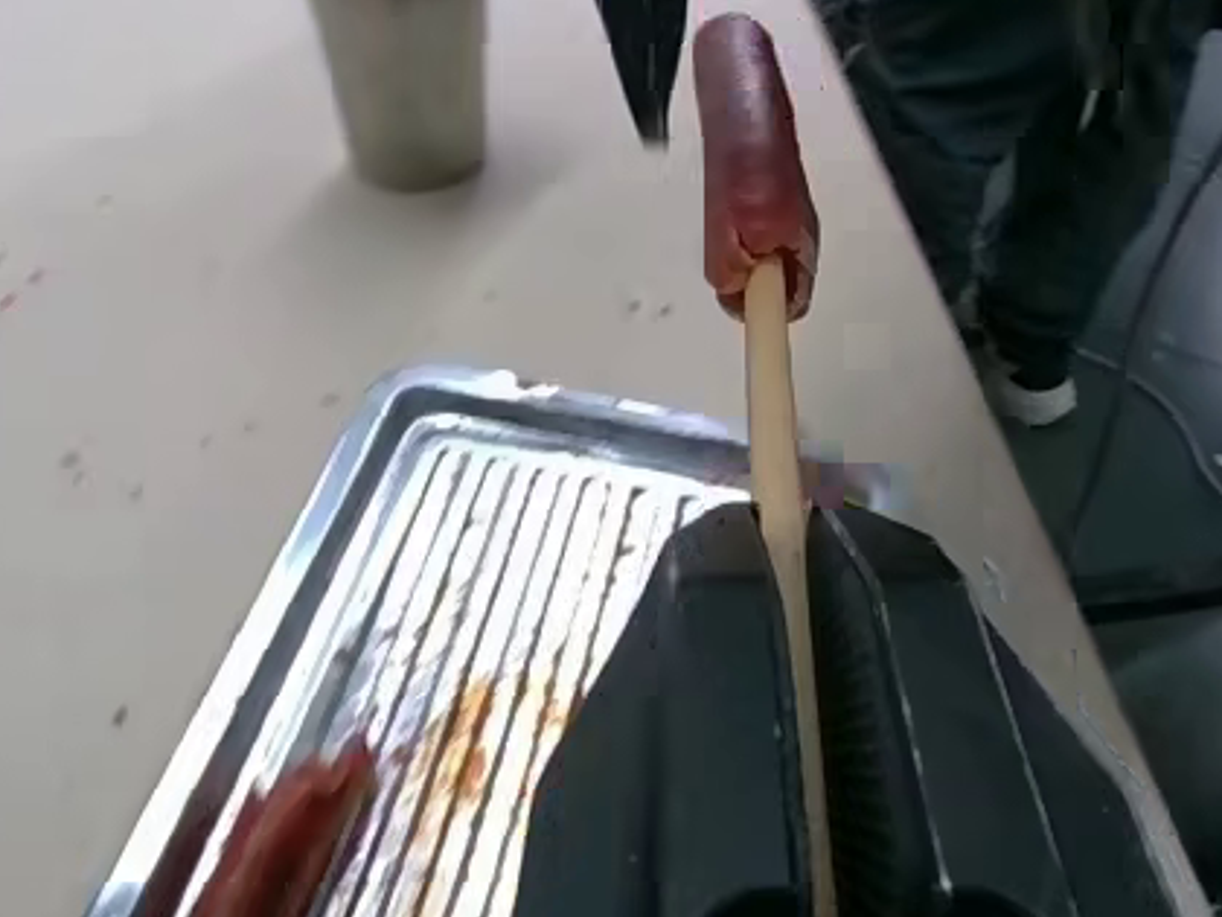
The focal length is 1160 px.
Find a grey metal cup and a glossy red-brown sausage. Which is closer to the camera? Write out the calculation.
Grey metal cup: pixel (397, 27), depth ≈ 35.0 cm
Glossy red-brown sausage: pixel (757, 158), depth ≈ 13.3 cm
Depths: 13.3 < 35.0
Closer: glossy red-brown sausage
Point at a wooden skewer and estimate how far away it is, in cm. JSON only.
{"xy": [778, 449], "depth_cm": 10.5}
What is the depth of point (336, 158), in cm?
40.5
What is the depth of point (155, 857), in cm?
21.3
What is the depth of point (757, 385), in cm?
11.4
